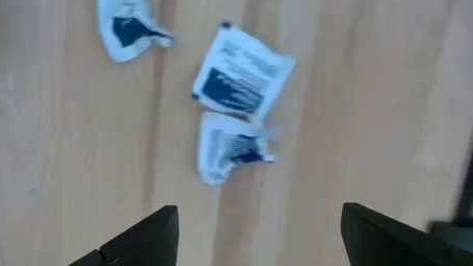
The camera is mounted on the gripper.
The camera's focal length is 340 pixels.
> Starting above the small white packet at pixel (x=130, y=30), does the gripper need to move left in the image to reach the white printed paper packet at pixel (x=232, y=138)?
No
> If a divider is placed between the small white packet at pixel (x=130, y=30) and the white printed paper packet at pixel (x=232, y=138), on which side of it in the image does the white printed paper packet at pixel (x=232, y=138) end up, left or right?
Right
